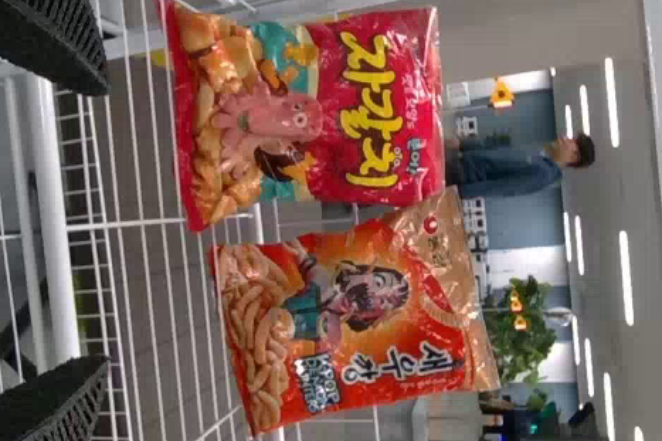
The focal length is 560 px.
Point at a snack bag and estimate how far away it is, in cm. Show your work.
Location: (360, 318)
Opposite edges: (227, 342), (475, 288)
Apparent size = sqrt((475 - 227)**2 + (342 - 288)**2) = 254 px
Physical size ~ 20.7 cm
Depth = focal length * physical size / apparent size = 560 * 20.7 / 254 = 45.6 cm
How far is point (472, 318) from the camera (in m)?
0.449
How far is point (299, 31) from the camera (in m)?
0.427
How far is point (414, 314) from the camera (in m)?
0.443
